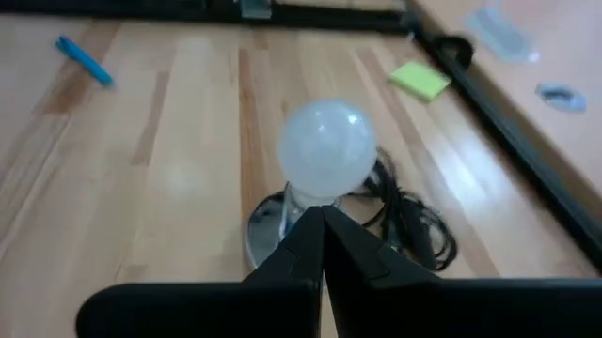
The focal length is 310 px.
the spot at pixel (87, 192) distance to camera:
28.0 cm
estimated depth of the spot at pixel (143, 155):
31.6 cm
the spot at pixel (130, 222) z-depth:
26.6 cm
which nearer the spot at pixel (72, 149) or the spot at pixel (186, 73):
The spot at pixel (72, 149)
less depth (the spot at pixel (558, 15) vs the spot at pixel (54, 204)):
The spot at pixel (54, 204)
